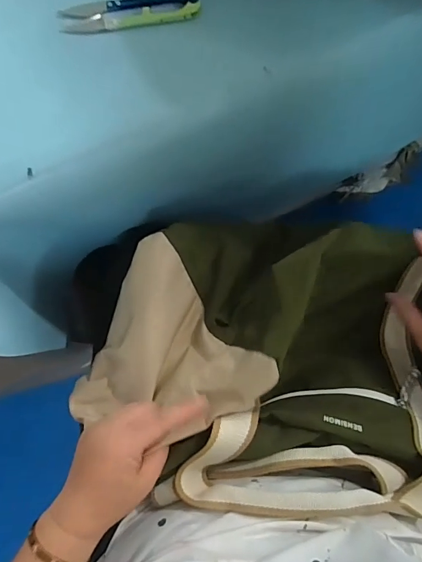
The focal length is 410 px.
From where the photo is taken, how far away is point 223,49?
1.236ft

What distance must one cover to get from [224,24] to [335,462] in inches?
15.56

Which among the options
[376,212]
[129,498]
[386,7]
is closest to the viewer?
[129,498]

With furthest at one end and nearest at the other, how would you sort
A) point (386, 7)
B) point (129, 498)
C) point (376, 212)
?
point (376, 212)
point (386, 7)
point (129, 498)

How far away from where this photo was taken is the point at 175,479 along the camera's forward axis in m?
0.36

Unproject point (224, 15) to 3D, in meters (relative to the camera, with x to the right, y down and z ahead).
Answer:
(0.012, -0.222, 0.374)

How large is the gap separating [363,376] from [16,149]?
0.40 metres

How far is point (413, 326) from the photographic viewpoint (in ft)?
1.36

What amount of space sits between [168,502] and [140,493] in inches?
1.85

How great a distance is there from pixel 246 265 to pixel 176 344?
12.0cm

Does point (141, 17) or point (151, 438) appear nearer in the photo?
point (151, 438)

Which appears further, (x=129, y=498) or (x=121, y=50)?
(x=121, y=50)

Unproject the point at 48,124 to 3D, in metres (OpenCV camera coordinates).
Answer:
(-0.135, -0.129, 0.369)

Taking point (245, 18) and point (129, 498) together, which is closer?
point (129, 498)

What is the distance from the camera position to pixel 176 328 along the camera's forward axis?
0.42m

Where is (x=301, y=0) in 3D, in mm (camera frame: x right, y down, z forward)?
(77, -235, 371)

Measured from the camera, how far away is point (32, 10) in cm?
38.2

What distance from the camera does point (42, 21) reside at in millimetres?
380

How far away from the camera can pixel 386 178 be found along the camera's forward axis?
104.1 centimetres

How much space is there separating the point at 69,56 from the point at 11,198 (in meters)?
0.13

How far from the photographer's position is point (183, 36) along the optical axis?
0.38 meters

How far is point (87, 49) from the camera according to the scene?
379 millimetres

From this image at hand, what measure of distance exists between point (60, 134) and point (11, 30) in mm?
97
